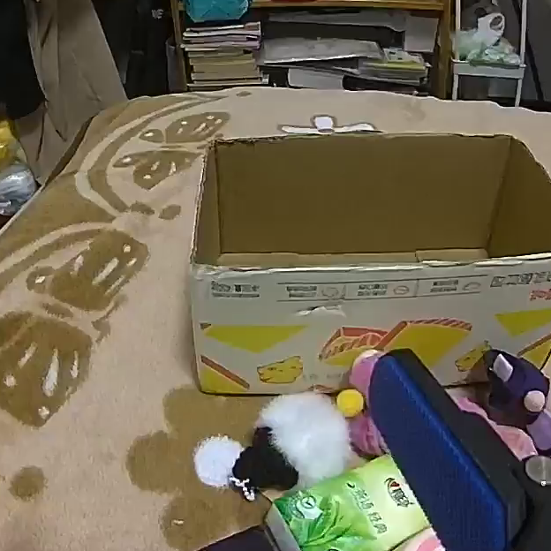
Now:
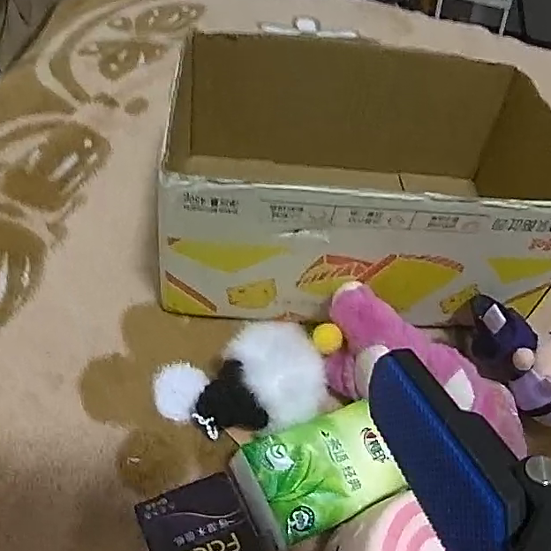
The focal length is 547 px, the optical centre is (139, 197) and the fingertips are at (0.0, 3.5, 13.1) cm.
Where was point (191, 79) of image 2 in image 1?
[216, 183]
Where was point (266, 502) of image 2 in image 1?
[298, 548]
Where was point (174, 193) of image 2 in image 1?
[203, 284]
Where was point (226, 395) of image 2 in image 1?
[259, 458]
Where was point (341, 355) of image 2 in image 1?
[364, 417]
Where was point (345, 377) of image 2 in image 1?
[369, 436]
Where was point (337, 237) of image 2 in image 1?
[351, 311]
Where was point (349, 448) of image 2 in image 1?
[374, 496]
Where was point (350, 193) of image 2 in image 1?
[357, 270]
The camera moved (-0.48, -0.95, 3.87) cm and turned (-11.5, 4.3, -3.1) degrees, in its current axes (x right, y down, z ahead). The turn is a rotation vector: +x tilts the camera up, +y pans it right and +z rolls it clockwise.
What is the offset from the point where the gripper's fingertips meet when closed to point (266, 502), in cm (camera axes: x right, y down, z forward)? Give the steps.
Match in image 1: (298, 548)
Lens distortion: too large to triangulate
Depth by eye ≈ 20.9 cm
Right of the camera ≈ 5.6 cm
Down from the camera ≈ 13.5 cm
Offset = (right, down, depth) - fingertips = (5.6, 13.5, 20.9) - (0.0, 3.5, 13.1) = (5.6, 10.0, 7.8) cm
Is that point where the fingertips would close? no
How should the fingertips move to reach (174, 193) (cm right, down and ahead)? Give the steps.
Match in image 1: (203, 284)
Lens distortion: too large to triangulate
Depth by eye ≈ 24.9 cm
Right of the camera = (x - centre x) * depth / focal length = (174 - 139) * 24.9 / 547 = 1.6 cm
Down from the camera = (y - centre y) * depth / focal length = (193 - 197) * 24.9 / 547 = -0.2 cm
Offset = (right, down, depth) - fingertips = (1.6, -0.2, 24.9) - (0.0, 3.5, 13.1) = (1.6, -3.7, 11.8) cm
Is that point where the fingertips would close? no
